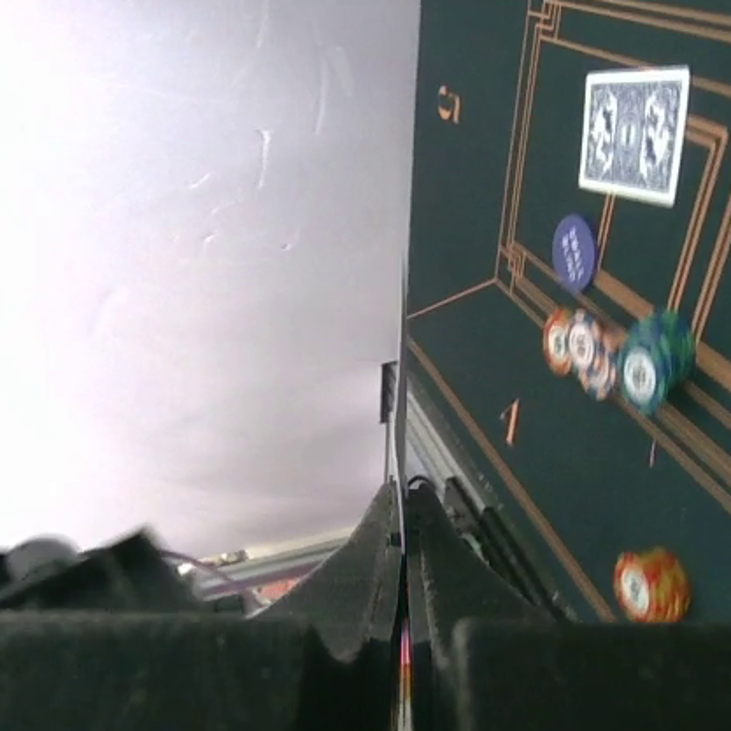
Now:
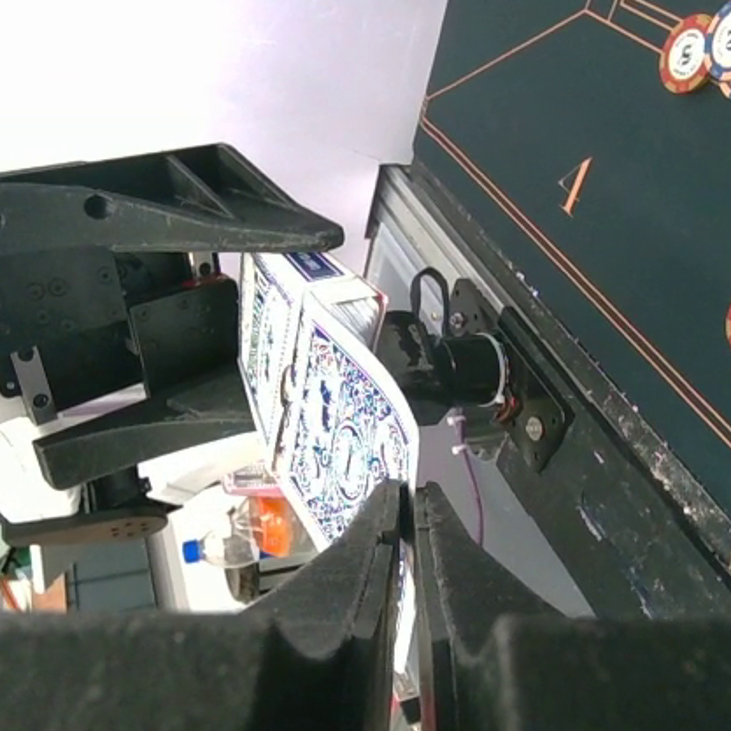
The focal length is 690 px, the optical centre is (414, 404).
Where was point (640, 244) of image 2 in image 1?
[561, 484]
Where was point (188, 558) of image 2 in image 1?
hidden
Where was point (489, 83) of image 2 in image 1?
[444, 318]
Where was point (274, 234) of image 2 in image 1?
hidden
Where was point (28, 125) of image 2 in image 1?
[84, 396]
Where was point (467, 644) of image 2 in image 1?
on the gripper
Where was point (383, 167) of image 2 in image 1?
[384, 366]
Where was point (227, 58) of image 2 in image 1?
[233, 316]
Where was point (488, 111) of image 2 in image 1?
[446, 341]
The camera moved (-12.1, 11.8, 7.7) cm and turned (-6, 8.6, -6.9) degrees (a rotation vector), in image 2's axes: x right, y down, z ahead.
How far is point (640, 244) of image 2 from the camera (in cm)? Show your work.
In image 1: (561, 484)
Lens distortion: small
With the camera's turn undone = (561, 484) rotated by (6, -8.6, 6.9) degrees = (449, 421)
Parallax in x = 449 − 640 = -191 px
Pixels from centre = 449 − 414 = 35 px
Depth = (focal length × move right − pixels from centre × move ahead) / parallax = (690 × (-12.1) − 35 × 7.7) / (-191) = (-8349 − 269.5) / (-191) = -8618.5 / (-191) = 45.1 cm
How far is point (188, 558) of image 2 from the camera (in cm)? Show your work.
In image 1: hidden, so can't triangulate
Depth ≈ 91.9 cm
